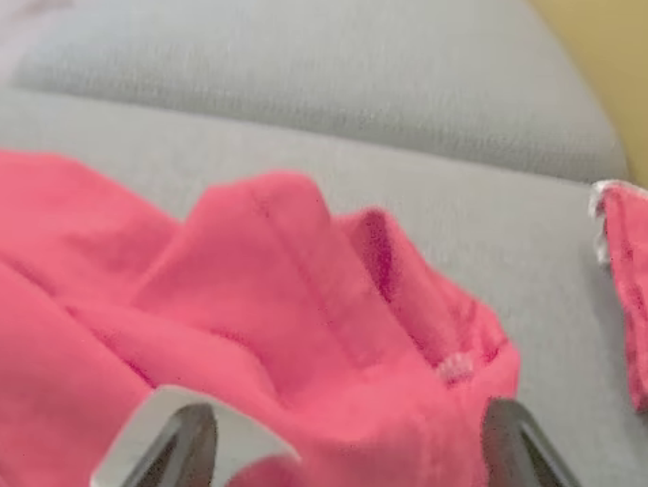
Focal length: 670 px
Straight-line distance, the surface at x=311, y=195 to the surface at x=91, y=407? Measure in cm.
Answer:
7.9
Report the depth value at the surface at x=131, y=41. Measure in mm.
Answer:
598
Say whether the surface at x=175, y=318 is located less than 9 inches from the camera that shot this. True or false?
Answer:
true
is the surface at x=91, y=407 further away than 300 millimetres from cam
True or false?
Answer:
false
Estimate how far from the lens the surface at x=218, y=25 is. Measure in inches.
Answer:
25.0
